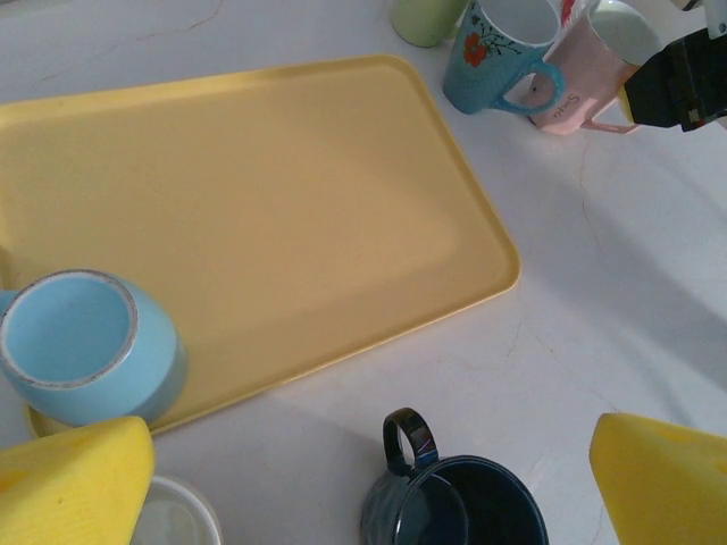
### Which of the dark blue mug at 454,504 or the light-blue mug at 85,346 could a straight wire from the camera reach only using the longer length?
the dark blue mug

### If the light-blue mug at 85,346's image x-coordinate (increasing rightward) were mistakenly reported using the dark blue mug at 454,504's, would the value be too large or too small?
too large

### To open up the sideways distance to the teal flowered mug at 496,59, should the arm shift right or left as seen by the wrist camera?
left

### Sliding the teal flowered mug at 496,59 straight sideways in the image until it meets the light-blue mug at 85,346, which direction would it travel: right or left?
left

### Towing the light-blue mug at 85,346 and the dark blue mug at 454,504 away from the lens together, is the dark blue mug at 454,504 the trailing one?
no

